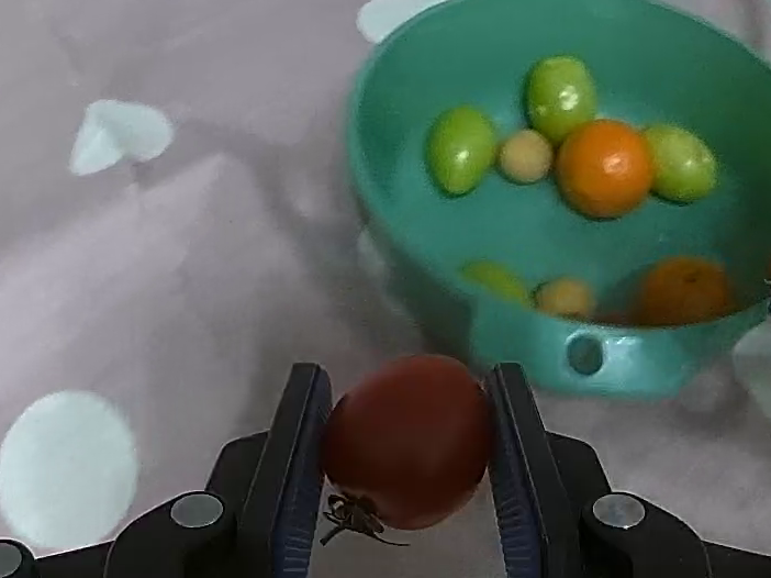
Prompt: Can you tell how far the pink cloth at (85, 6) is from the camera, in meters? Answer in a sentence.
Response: Seen from the camera, the pink cloth at (85, 6) lies at a depth of 0.433 m.

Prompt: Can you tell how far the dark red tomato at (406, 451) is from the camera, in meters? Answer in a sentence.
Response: Seen from the camera, the dark red tomato at (406, 451) lies at a depth of 0.099 m.

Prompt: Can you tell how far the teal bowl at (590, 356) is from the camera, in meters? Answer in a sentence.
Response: Seen from the camera, the teal bowl at (590, 356) lies at a depth of 0.192 m.

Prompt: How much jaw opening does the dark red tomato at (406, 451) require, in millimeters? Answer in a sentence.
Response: The estimated width of the dark red tomato at (406, 451) is 26 mm.

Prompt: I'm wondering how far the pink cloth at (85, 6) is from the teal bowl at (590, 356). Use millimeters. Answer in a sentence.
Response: A string stretched from the teal bowl at (590, 356) to the pink cloth at (85, 6) would measure 420 mm.

